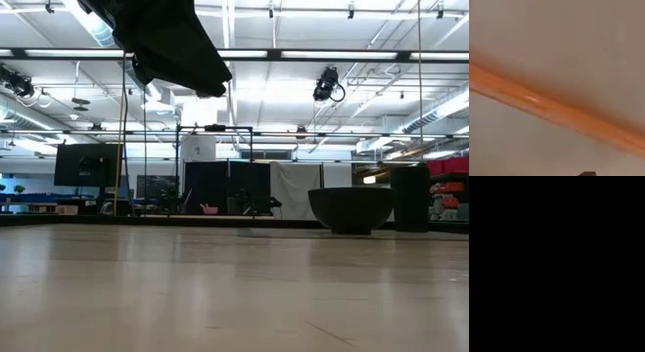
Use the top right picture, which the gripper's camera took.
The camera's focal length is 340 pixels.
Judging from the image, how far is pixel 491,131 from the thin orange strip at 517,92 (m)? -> approximately 0.017 meters
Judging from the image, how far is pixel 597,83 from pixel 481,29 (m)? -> approximately 0.032 meters
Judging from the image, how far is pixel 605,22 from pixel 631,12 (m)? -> approximately 0.007 meters
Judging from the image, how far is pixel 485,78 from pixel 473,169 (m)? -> approximately 0.036 meters
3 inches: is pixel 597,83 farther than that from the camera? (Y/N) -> Y
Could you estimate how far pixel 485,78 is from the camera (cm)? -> approximately 10.1 centimeters
